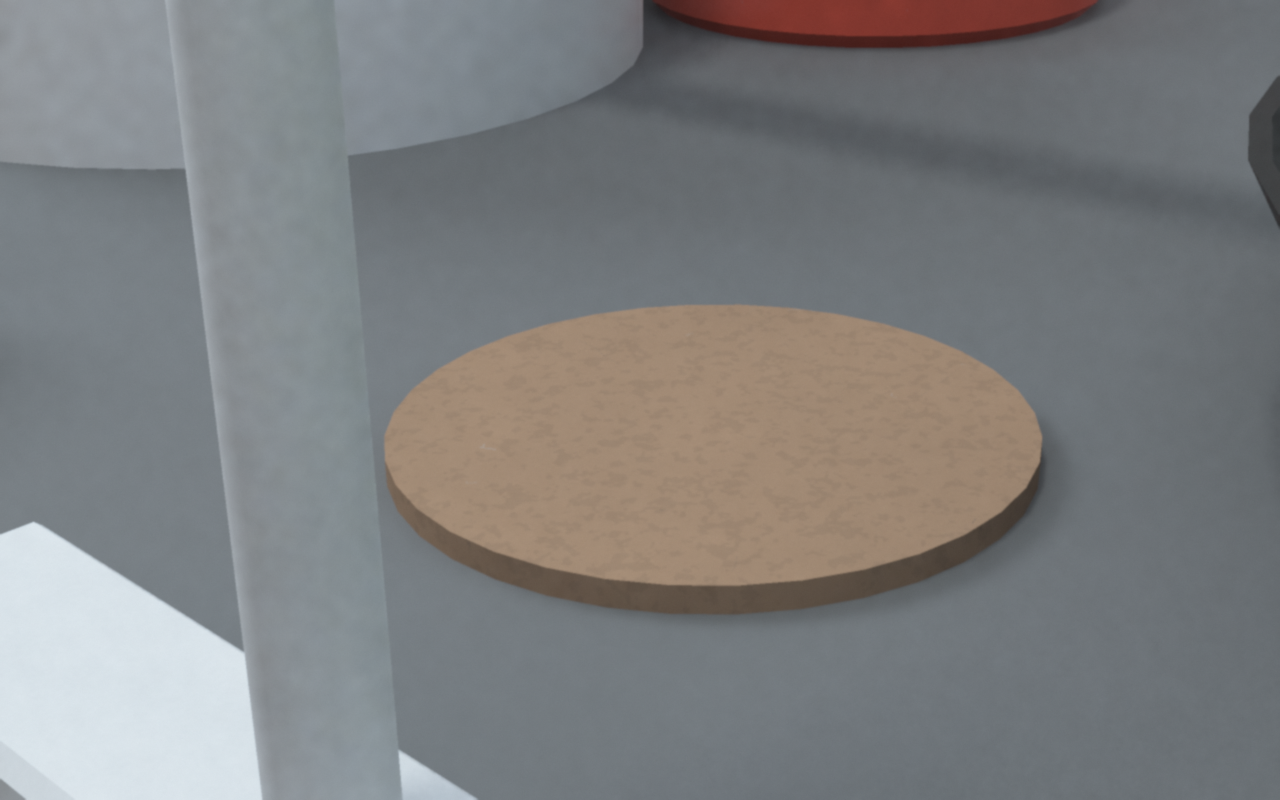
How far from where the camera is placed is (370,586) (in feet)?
0.542

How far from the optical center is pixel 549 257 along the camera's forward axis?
354 mm

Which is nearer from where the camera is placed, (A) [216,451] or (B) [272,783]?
(B) [272,783]

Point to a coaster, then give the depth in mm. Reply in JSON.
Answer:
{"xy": [713, 459], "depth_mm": 268}

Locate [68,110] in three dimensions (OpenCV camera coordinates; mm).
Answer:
(-117, -59, 404)

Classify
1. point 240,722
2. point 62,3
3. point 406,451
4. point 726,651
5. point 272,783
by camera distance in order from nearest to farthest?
point 272,783, point 240,722, point 726,651, point 406,451, point 62,3

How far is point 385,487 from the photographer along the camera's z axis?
272 mm

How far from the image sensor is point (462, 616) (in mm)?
240

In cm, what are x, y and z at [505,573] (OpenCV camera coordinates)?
(-1.7, 2.2, 24.6)

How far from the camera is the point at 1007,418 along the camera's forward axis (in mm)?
278

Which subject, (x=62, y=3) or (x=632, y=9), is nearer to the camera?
(x=62, y=3)

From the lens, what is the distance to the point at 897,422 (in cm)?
27.8

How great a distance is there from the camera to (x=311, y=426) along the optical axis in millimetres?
156

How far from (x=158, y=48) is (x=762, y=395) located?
17.3 cm

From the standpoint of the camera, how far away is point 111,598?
0.221 m

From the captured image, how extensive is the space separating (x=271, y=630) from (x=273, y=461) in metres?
0.016

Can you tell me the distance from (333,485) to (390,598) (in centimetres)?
8.7

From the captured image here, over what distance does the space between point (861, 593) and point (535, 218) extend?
0.499 feet
